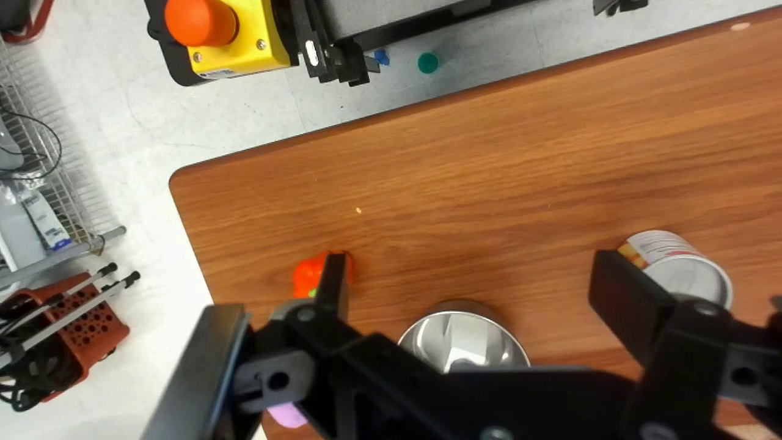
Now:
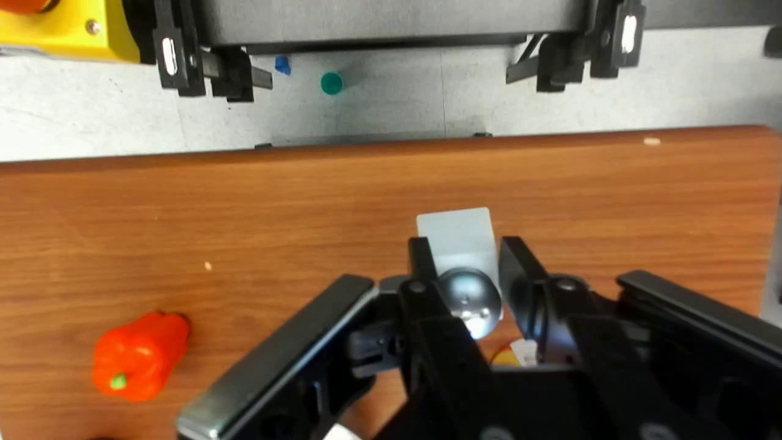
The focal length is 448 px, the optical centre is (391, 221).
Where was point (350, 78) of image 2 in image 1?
[444, 54]
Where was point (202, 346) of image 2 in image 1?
[364, 274]
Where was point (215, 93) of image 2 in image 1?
[340, 80]
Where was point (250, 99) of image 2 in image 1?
[367, 80]
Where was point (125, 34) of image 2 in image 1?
[280, 45]
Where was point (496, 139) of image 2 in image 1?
[580, 60]
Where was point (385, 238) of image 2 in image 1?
[495, 165]
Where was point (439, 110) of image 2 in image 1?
[538, 64]
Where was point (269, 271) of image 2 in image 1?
[405, 208]
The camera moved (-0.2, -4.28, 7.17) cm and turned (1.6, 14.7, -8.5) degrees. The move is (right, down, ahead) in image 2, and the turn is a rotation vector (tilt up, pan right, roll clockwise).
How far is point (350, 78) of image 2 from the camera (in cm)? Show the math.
In image 1: (444, 54)
Lens distortion: small
Corrected for the turn = (444, 54) rotated by (-1.6, -14.7, 8.5) degrees = (352, 70)
Shift in y = 70 - 78 = -8 px, too small to triangulate
Depth ≈ 100.2 cm
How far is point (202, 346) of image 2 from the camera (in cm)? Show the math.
In image 1: (364, 274)
Lens distortion: small
Corrected for the turn = (364, 274) rotated by (-1.6, -14.7, 8.5) degrees = (235, 276)
Shift in y = 276 - 346 = -70 px
Pixels from centre = 276 - 221 = 55 px
Depth = (focal length * move down - pixels from centre * move ahead) / shift = (448 * (-4.28) - 55 * 7.17) / (-70) = (-1917.44 - 394.35) / (-70) = -2311.79 / (-70) = 33.0 cm
